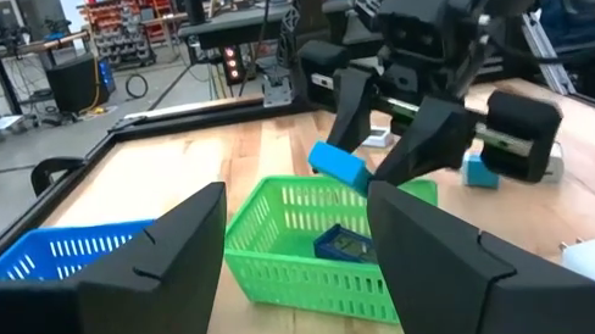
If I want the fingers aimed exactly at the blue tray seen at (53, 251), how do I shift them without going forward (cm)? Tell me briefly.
It needs 19.7 centimetres to the left and 16.7 centimetres down.
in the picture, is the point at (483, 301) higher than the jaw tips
No.
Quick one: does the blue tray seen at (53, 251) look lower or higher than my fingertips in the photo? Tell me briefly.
The blue tray seen at (53, 251) is lower in the photo.
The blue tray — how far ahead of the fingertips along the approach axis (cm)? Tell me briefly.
I'd say 19.1 centimetres.
